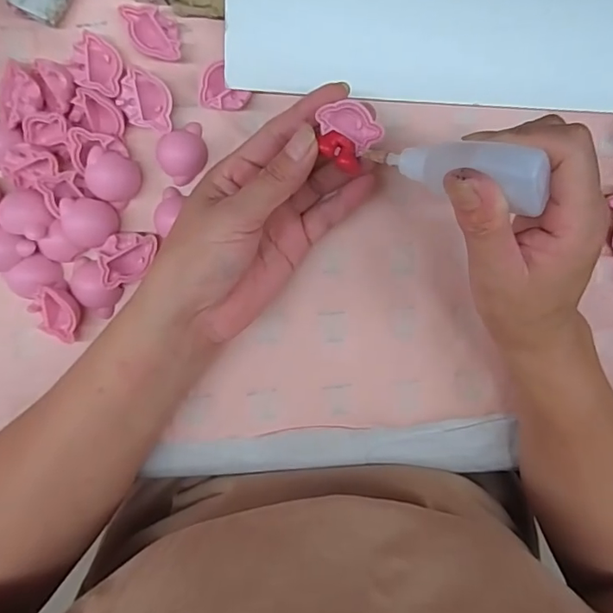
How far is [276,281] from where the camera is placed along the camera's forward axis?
28.9 centimetres

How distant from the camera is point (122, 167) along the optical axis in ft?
0.97

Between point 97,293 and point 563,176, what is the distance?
10.16 inches

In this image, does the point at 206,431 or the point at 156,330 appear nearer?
the point at 156,330

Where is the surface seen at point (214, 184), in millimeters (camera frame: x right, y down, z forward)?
(-48, -66, 266)

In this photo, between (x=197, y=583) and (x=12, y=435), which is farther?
(x=12, y=435)

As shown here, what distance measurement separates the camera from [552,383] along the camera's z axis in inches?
9.94

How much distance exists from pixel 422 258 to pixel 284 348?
0.344ft

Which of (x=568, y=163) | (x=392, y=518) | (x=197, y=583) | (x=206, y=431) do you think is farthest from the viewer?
(x=206, y=431)

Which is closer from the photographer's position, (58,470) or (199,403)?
(58,470)

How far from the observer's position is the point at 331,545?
256 mm

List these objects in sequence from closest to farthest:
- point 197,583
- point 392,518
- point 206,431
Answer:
point 197,583 < point 392,518 < point 206,431

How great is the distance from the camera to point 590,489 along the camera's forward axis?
0.908ft

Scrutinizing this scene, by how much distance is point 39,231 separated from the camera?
0.977 feet

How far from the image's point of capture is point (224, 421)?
328 millimetres

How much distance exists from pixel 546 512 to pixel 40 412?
0.977 feet

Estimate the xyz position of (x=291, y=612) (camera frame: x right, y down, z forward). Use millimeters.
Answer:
(-5, 130, 231)

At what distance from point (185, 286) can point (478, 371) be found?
19.6cm

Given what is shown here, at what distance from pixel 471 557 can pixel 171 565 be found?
14.1 cm

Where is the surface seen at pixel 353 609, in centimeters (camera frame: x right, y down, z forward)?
(2.2, 13.2, 23.3)

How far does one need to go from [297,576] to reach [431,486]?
115 mm

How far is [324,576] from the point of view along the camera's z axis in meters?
0.24

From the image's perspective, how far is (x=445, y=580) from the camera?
23.8 centimetres
